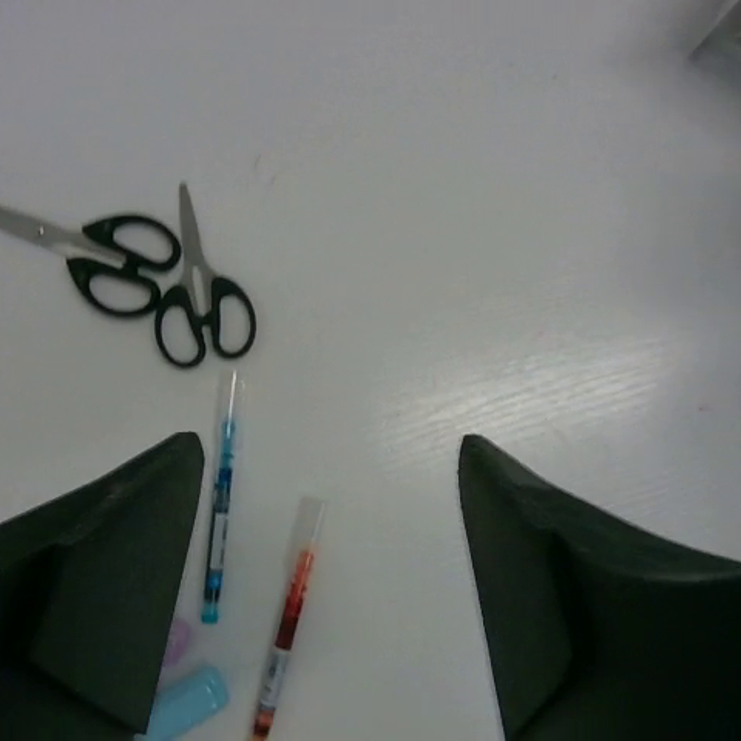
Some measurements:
Question: What lateral offset separates the scissors @ (111,261) from the gripper's fingertips in inches? Answer in JSON. Positive means right.
Answer: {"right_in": -5.4}

Question: Q: how far are the fingertips from the blue pen @ (232,385) in inches? Answer in JSON.
Answer: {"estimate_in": 8.5}

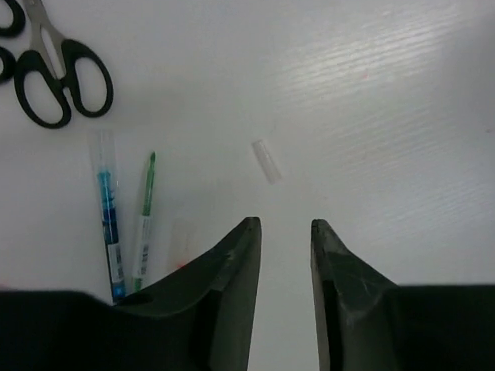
Question: What lateral offset separates the blue pen @ (102,142) from the gripper's fingertips in inches? Answer in JSON. Use signs: + is right.
Answer: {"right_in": -5.1}

Question: Q: how far are the fingertips from the thin green pen @ (142,244) in inches? Answer in JSON.
Answer: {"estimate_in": 6.9}

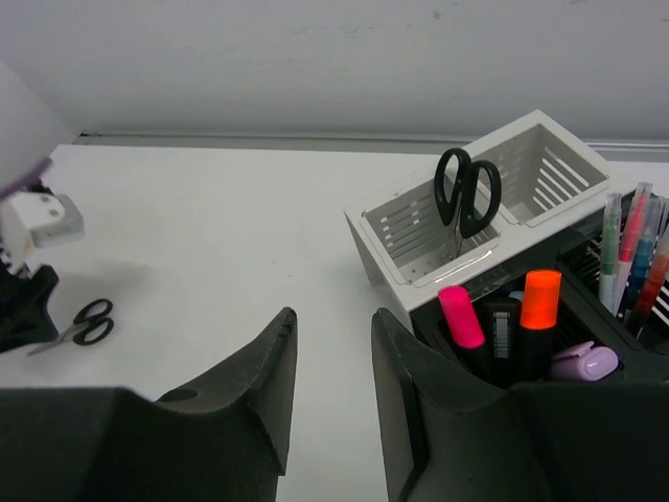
Question: What lateral offset separates the white container @ (556,182) from the gripper's fingertips in inches? Answer in JSON. Use signs: + is right.
Answer: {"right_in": 7.5}

Question: Q: how far are the fingertips from the pink highlighter @ (465,329) in inches? Answer in JSON.
Answer: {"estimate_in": 4.8}

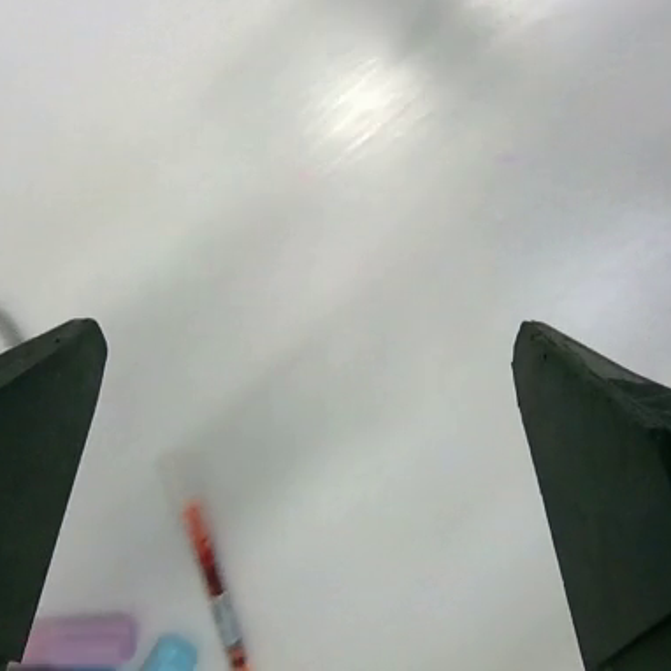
Question: What lateral offset separates the purple highlighter @ (102,640) from the gripper's fingertips in inches? Answer in JSON. Count right as positive.
Answer: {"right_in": -4.7}

